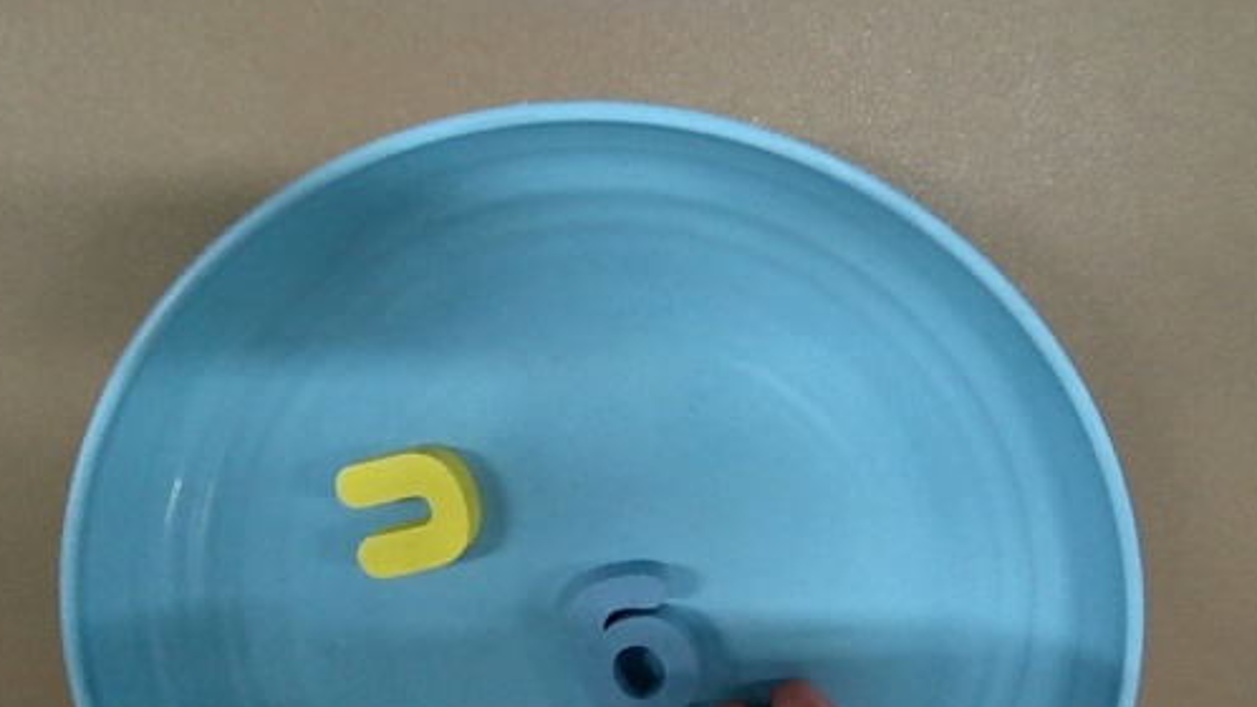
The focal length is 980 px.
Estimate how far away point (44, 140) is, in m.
0.18
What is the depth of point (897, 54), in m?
0.18
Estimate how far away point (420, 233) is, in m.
0.18
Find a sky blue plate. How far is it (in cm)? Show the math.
Position in the image: (705, 354)
Endpoints: (64, 573), (1139, 573)
Size in the image = 1139 - 64 = 1075 px
Real size ≈ 19.2 cm
Depth = focal length × real size / size in the image = 980 × 19.2 / 1075 = 17.5 cm
